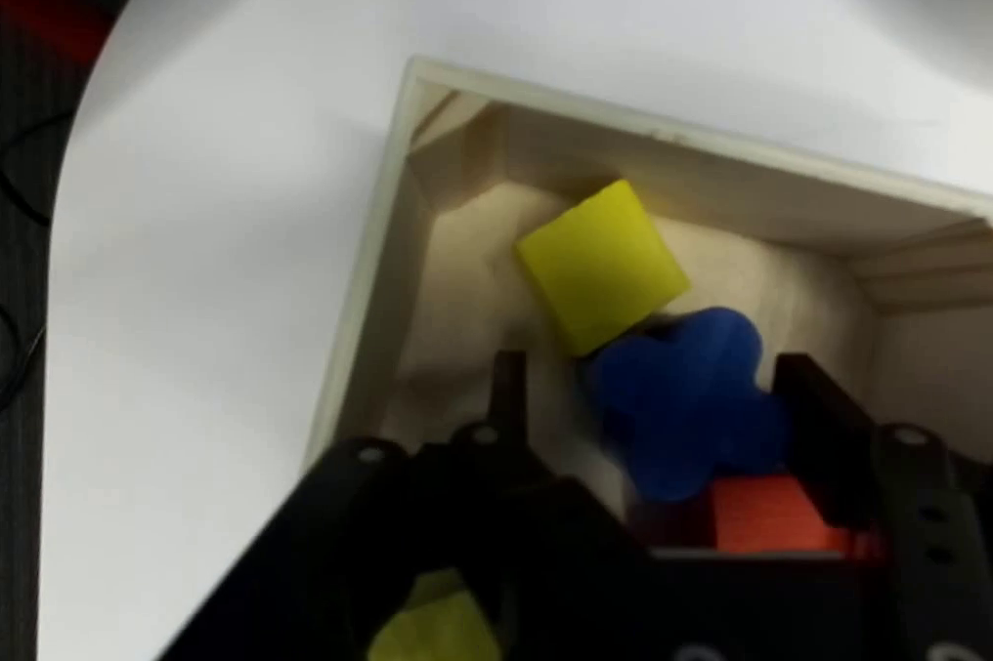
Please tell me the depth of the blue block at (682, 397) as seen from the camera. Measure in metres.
0.153 metres.
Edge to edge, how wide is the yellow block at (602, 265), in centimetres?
3.1 centimetres.
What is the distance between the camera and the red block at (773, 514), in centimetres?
15.3 centimetres.
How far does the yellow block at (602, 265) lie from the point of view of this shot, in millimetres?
160 millimetres.
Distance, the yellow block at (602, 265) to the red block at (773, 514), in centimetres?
6.5 centimetres.
